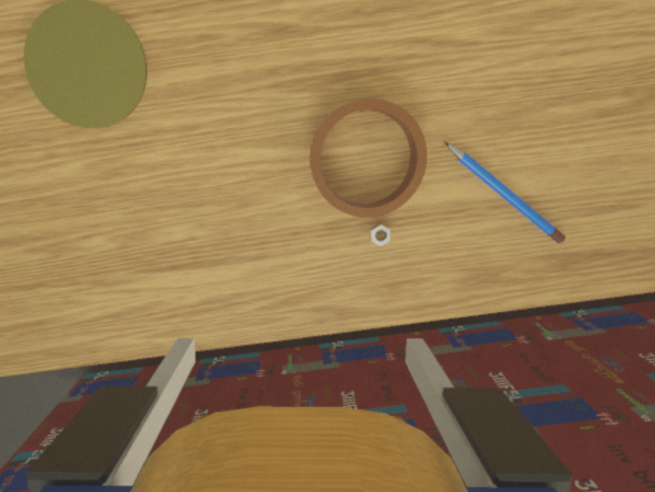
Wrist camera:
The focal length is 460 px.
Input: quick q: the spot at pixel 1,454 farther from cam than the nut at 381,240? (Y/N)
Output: Y
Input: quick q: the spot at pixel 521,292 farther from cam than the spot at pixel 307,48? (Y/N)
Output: Y
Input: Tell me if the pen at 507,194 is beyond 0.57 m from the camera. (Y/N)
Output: N
